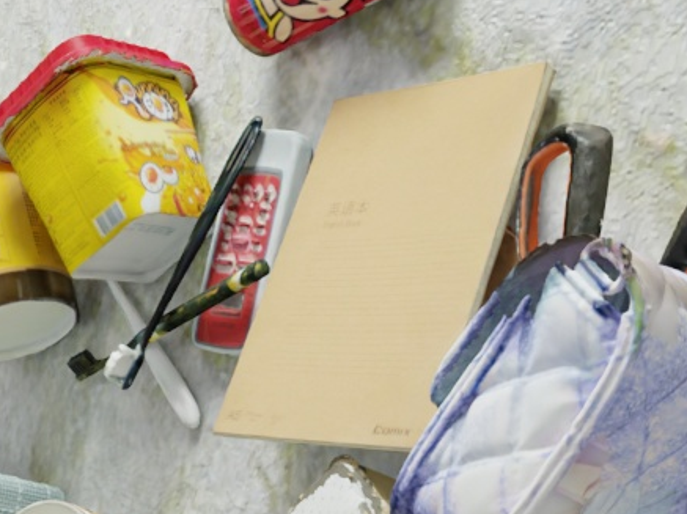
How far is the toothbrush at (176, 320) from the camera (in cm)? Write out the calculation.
Edge pixels: (73, 375), (269, 273)
Real span parallel to the image plane: about 13.3 cm
Apparent span = sqrt((269 - 73)^2 + (375 - 273)^2) = 221 px
Focal length: about 1440 px
Depth = focal length * real span / apparent span = 1440 * 13.3 / 221 = 86.7 cm
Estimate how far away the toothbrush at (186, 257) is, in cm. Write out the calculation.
Edge pixels: (262, 121), (110, 378)
Real span parallel to the image plane: about 17.7 cm
Apparent span = sqrt((262 - 110)^2 + (378 - 121)^2) = 299 px
Depth = focal length * real span / apparent span = 1440 * 17.7 / 299 = 85.2 cm
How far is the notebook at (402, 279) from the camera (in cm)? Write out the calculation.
Edge pixels: (459, 76), (323, 443)
Real span parallel to the image plane: about 20.2 cm
Apparent span = sqrt((459 - 323)^2 + (443 - 76)^2) = 391 px
Depth = focal length * real span / apparent span = 1440 * 20.2 / 391 = 74.4 cm
